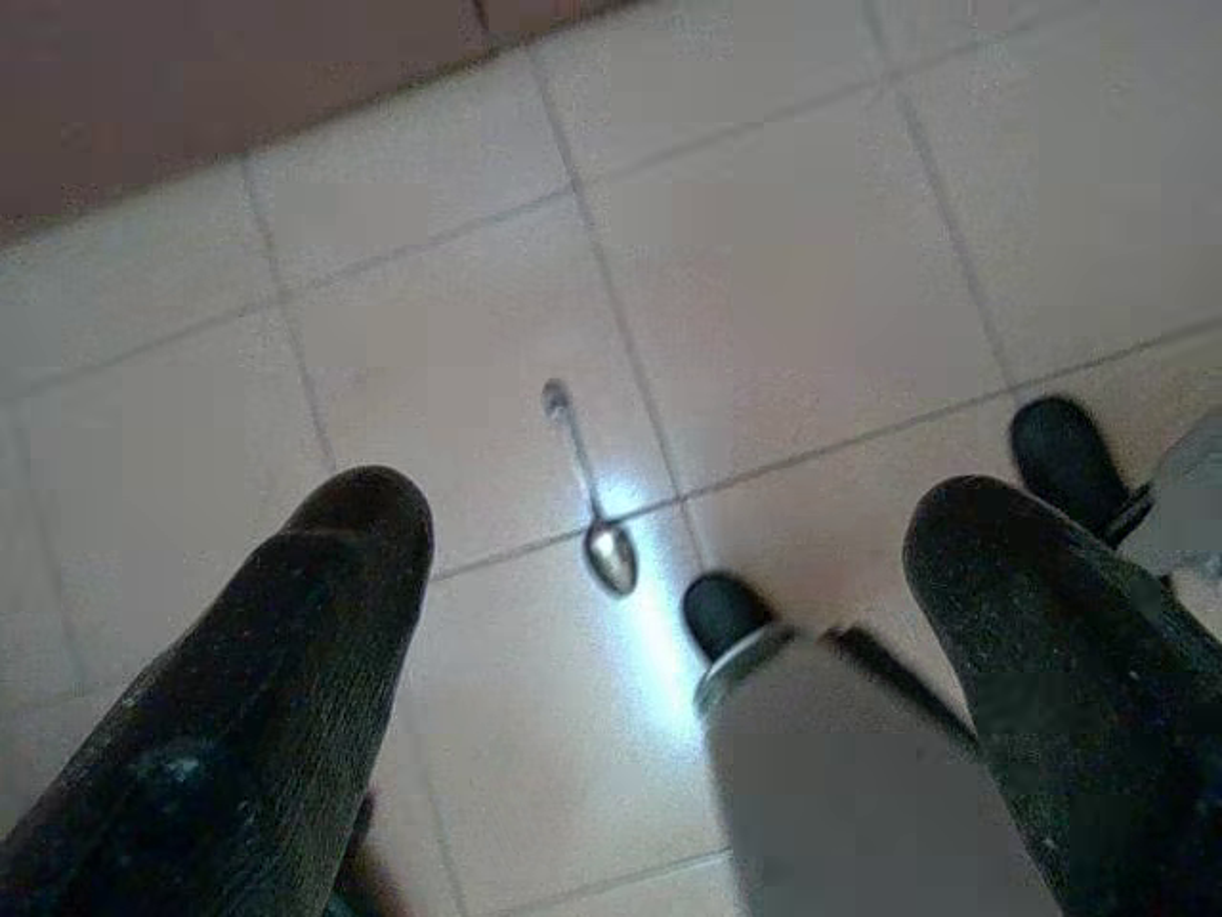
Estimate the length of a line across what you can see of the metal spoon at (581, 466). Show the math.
True size ≈ 19.7 cm
Opposite edges: (552, 379), (624, 595)
Apparent size = √((624 - 552)² + (595 - 379)²) = 228 px
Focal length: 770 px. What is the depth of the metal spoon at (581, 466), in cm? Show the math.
Depth = focal length × true size / apparent size = 770 × 19.7 / 228 = 66.5 cm
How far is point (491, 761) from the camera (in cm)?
66.4
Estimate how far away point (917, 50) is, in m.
0.651
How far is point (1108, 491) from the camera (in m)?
0.606
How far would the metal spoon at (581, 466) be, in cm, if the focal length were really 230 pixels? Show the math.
Depth = focal length × true size / apparent size = 230 × 19.7 / 228 = 19.9 cm
